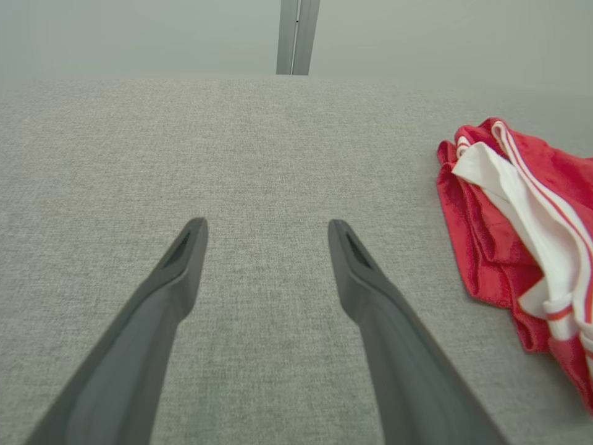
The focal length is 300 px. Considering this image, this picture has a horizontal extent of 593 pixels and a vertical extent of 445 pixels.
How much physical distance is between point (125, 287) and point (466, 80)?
0.815 metres

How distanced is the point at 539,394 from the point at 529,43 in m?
0.797

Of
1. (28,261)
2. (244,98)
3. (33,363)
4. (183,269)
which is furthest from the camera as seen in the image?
(244,98)

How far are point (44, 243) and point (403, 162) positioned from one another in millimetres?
240

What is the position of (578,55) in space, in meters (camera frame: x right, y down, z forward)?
(0.631, -0.373, 0.697)

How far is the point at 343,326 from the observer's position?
0.475ft

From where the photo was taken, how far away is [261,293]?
149 millimetres

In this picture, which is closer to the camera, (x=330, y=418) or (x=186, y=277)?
(x=186, y=277)

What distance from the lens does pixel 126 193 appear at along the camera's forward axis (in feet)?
0.589

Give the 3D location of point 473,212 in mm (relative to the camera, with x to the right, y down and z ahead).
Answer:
(102, -6, 186)

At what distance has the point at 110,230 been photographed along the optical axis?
0.160 meters

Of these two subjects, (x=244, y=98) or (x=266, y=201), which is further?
(x=244, y=98)

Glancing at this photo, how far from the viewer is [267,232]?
17.4 cm

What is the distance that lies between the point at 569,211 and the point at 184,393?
212mm

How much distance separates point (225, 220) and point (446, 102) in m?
0.279

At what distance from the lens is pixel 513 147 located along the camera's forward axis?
0.661ft

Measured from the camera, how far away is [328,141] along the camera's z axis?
0.797ft

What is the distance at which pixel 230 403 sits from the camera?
0.119m

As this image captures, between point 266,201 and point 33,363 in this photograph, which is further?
point 266,201

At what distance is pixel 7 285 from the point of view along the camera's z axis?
0.130 m

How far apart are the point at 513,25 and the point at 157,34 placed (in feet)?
2.378

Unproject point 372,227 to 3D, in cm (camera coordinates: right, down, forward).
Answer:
(4.5, 0.2, 18.6)

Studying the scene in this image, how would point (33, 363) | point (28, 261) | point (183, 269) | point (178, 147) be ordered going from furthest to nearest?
point (178, 147) → point (28, 261) → point (33, 363) → point (183, 269)
